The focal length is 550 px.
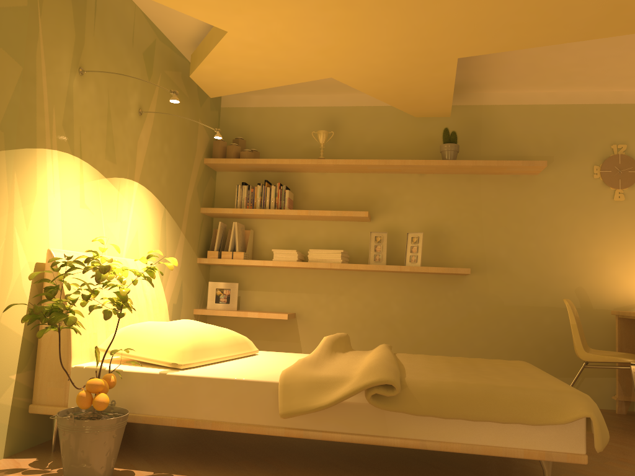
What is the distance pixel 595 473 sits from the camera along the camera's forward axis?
8.13ft

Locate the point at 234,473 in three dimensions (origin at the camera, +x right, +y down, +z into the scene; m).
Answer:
(-0.34, 0.96, 2.25)

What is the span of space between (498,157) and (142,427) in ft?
10.5

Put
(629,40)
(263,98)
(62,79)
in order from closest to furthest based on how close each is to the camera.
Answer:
(62,79) < (629,40) < (263,98)

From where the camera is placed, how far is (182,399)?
229 centimetres

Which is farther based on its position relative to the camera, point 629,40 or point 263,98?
point 263,98

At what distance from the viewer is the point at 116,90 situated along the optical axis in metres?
3.08

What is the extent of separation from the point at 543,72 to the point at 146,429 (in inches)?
138

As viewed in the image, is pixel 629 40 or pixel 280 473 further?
pixel 629 40

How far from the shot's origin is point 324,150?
179 inches

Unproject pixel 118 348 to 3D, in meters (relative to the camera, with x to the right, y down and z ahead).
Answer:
(-0.91, 0.50, 2.52)

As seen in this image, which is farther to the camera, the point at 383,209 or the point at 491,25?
the point at 383,209

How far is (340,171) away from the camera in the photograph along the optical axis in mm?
4459

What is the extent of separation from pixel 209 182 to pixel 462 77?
215 centimetres

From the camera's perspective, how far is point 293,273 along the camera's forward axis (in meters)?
4.50

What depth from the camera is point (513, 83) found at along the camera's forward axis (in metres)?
4.18

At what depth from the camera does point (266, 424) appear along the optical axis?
2.22m

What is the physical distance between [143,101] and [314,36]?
1149 mm

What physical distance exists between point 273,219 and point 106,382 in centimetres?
256

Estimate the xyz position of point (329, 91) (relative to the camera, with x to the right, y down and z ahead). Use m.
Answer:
(0.10, -1.21, 4.53)

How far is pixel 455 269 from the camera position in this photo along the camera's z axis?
157 inches

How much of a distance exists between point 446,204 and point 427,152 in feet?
1.48

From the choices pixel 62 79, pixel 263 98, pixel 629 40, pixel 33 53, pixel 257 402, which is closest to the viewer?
pixel 257 402
